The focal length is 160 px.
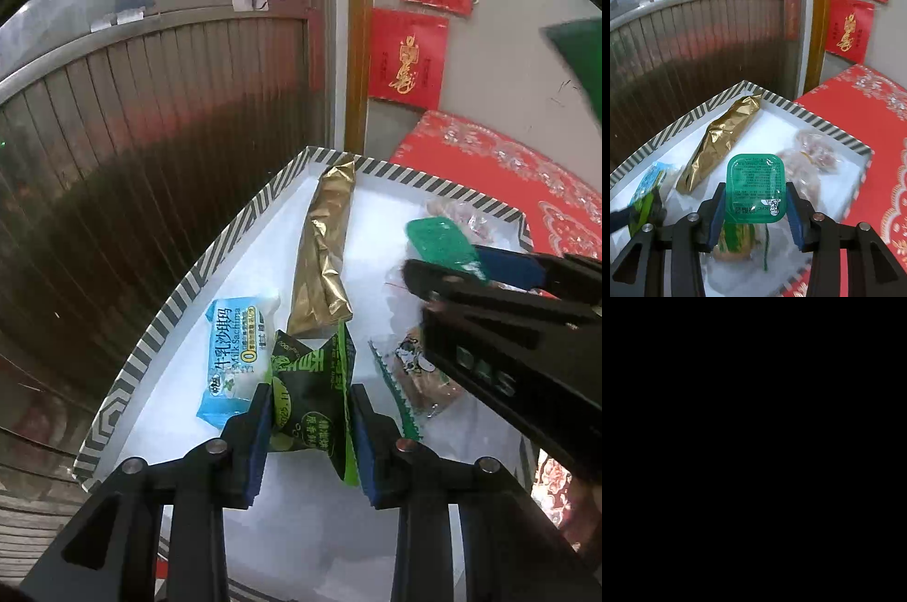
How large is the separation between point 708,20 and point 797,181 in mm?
358

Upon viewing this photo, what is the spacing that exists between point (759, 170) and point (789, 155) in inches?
1.96

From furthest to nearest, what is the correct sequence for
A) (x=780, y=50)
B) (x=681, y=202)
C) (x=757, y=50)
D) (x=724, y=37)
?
(x=780, y=50) > (x=757, y=50) > (x=724, y=37) > (x=681, y=202)

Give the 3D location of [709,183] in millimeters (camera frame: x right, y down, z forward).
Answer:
(-56, 41, 177)

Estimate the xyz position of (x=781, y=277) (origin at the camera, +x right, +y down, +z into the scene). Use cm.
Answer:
(2.3, 12.1, 11.3)

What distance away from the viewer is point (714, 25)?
0.27 m

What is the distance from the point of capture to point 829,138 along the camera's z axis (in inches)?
7.56

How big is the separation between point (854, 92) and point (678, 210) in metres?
0.40

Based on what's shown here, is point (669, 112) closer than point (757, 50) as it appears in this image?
Yes

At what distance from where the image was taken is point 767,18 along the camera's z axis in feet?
1.11

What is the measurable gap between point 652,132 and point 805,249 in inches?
15.46

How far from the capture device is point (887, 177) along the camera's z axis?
175 mm

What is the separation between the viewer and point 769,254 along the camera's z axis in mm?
129

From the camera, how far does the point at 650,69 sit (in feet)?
0.78

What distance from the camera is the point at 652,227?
6.2 cm

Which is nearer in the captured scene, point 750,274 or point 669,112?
point 750,274

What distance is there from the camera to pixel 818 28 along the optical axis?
0.44m

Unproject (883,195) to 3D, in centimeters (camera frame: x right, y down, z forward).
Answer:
(17.0, 6.4, 16.0)

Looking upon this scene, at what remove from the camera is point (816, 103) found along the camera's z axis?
0.893 feet

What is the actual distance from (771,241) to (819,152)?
0.343 feet

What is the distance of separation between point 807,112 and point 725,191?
0.15 m

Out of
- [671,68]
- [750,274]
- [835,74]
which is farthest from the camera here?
[835,74]
